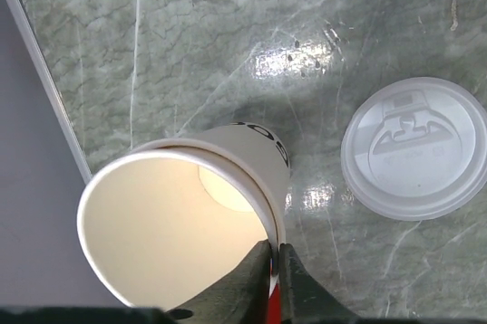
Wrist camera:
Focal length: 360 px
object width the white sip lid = 9 cm
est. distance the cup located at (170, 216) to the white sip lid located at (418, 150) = 16 cm
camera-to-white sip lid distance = 23 cm
